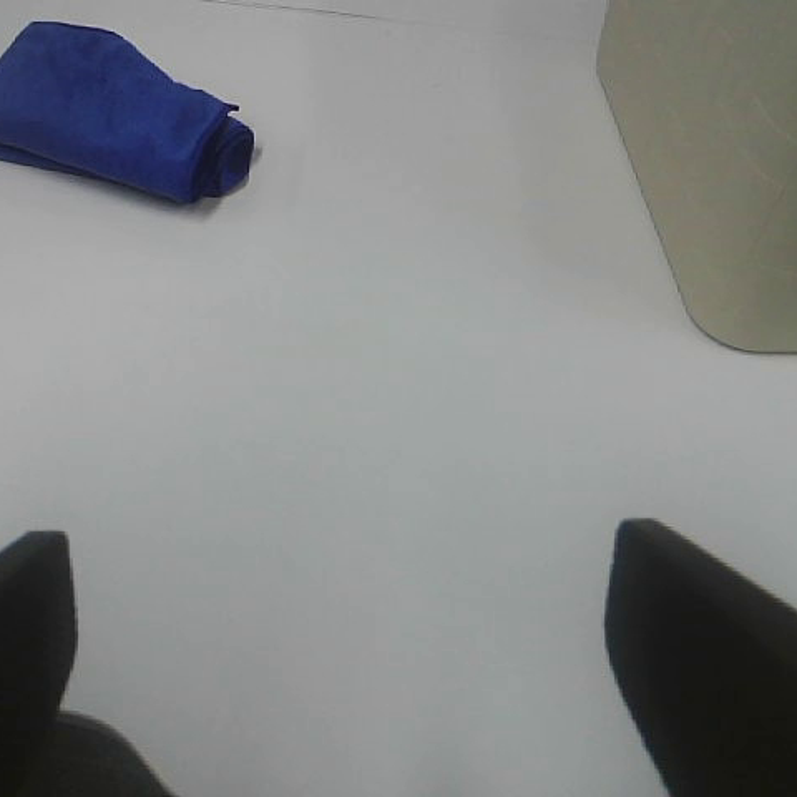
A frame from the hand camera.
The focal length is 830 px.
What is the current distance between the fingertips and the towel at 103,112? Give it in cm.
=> 42.8 cm.
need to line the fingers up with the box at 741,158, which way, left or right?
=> Right.
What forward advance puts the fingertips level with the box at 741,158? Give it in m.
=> 0.262 m.
